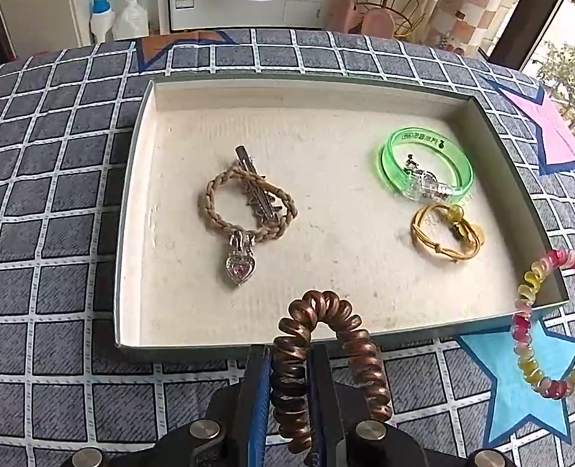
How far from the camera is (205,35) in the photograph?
0.357m

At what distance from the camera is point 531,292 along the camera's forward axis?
0.144 metres

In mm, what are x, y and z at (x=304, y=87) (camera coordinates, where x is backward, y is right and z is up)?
(-297, 14, 119)

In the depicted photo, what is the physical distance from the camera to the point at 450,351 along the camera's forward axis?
0.724 feet

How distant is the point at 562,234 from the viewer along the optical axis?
285 mm

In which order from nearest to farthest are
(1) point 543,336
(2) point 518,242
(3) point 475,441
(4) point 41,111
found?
1. (3) point 475,441
2. (1) point 543,336
3. (2) point 518,242
4. (4) point 41,111

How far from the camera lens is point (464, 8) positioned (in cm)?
83.1

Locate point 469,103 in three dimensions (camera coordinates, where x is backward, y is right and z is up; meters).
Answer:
(-0.318, 0.171, 0.124)

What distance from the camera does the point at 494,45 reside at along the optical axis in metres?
1.043

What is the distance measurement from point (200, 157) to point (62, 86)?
182 millimetres

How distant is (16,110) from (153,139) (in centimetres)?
16.5

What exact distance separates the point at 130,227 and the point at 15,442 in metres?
0.152

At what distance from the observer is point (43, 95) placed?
301mm

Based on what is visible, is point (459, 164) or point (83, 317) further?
point (459, 164)

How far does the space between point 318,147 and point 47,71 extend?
0.292 meters

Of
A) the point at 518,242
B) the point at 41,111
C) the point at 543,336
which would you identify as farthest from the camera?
the point at 41,111

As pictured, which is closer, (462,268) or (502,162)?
(462,268)

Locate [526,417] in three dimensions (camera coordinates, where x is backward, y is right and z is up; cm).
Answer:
(-20.0, 16.3, -12.2)

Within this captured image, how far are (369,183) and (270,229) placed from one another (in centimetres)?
8.7

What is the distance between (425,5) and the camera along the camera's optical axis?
1.120 meters

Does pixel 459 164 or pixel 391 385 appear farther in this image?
pixel 459 164

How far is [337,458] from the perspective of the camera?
66 millimetres

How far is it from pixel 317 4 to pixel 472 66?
3.448ft
